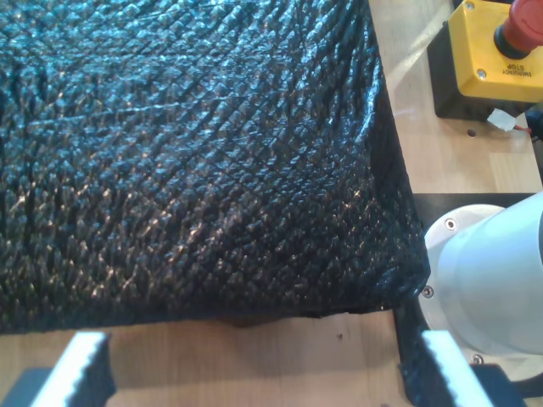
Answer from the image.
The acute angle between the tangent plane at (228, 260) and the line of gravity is 85 degrees.
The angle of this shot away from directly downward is 22 degrees.
